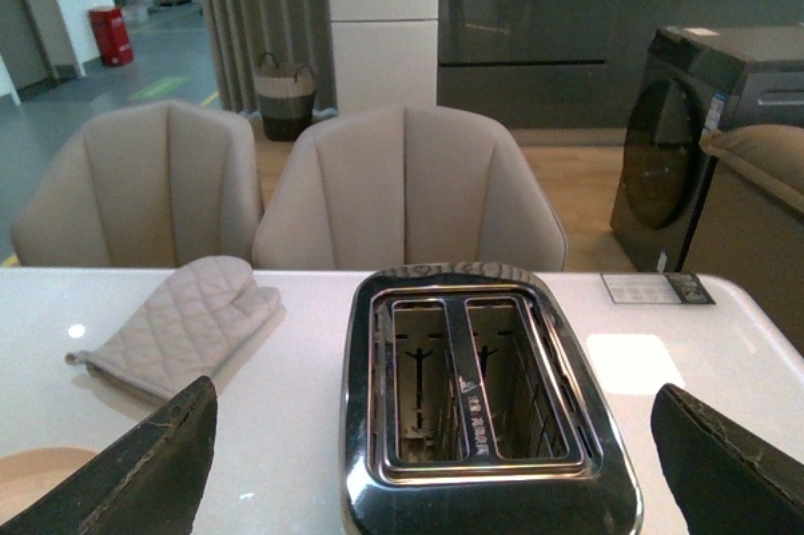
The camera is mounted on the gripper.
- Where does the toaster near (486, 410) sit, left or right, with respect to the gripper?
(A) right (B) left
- A
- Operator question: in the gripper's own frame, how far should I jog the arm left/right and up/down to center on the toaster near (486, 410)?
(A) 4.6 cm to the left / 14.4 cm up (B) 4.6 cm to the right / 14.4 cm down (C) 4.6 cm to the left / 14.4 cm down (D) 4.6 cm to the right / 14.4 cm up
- B
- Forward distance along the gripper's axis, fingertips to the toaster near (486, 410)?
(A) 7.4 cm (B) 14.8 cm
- B
